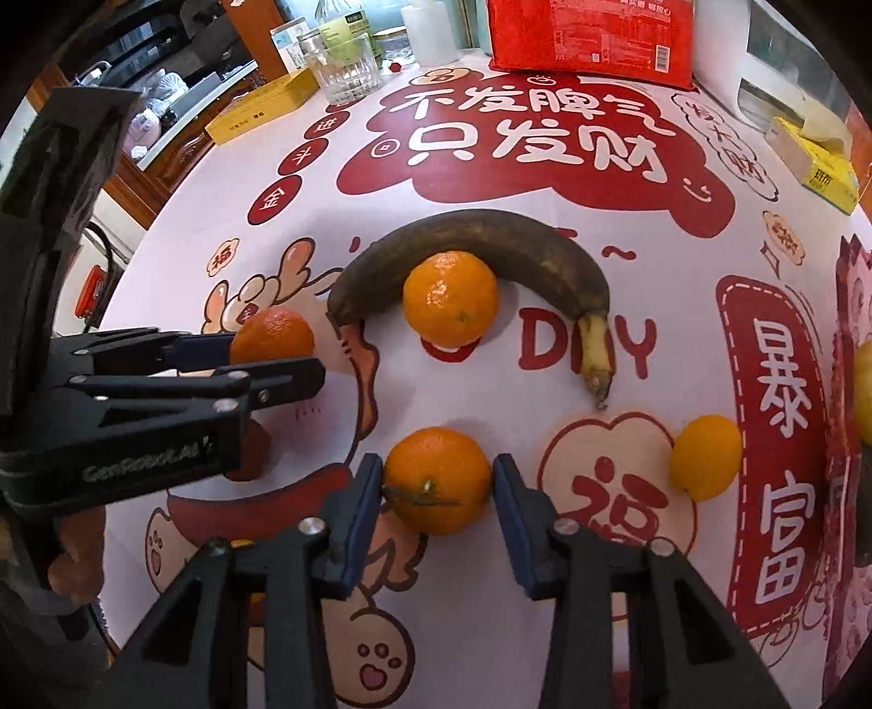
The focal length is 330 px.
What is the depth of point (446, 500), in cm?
10.3
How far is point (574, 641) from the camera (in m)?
0.039
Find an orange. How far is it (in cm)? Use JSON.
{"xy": [449, 294], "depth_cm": 12.6}
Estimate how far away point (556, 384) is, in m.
0.139
